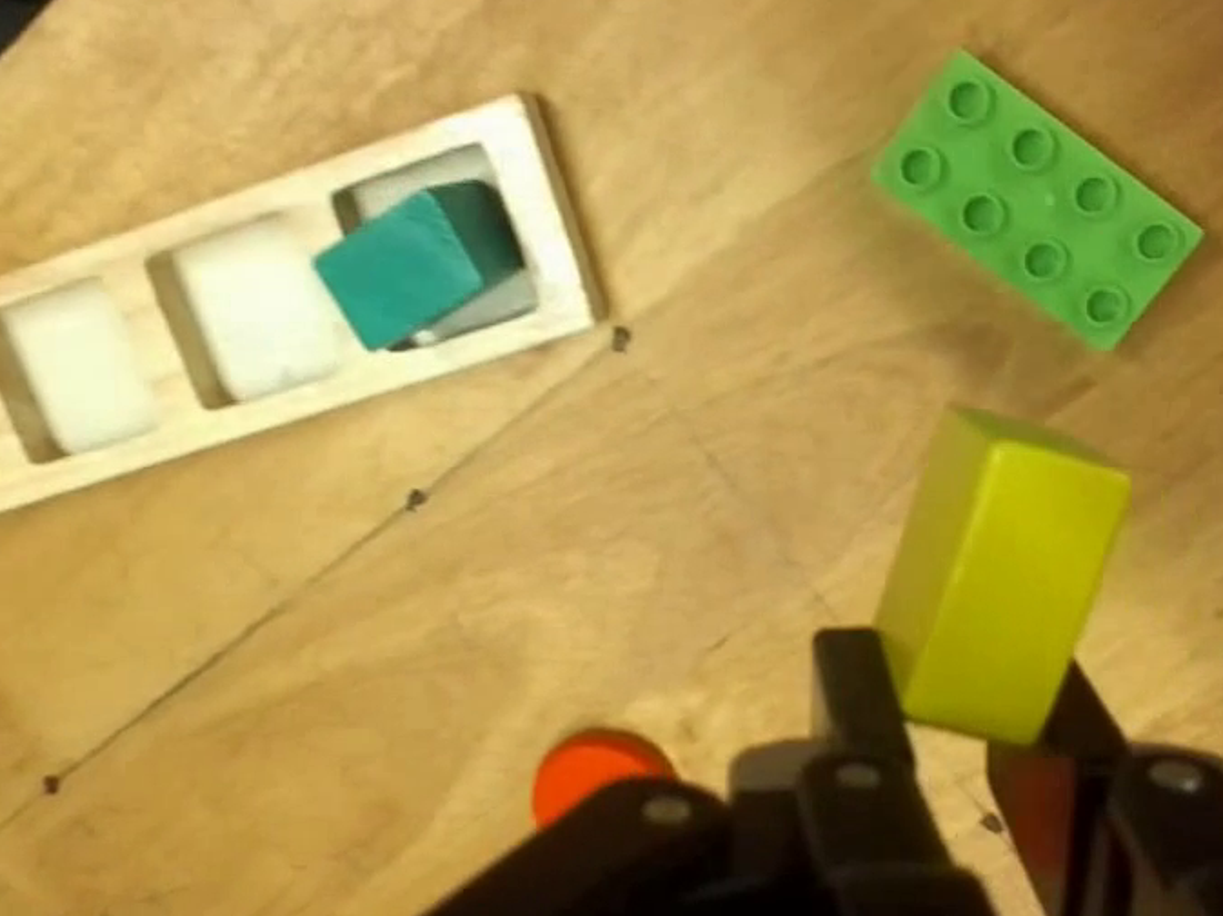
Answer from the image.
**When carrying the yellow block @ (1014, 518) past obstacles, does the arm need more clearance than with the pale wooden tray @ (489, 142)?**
No

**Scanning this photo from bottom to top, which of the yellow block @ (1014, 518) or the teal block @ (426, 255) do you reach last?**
The teal block

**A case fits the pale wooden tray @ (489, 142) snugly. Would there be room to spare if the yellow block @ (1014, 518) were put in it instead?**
Yes

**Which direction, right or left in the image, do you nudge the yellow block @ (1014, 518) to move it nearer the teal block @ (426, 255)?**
Left

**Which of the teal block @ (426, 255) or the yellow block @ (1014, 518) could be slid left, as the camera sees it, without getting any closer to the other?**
The teal block

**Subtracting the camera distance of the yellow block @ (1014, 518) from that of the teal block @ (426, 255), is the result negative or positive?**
Positive

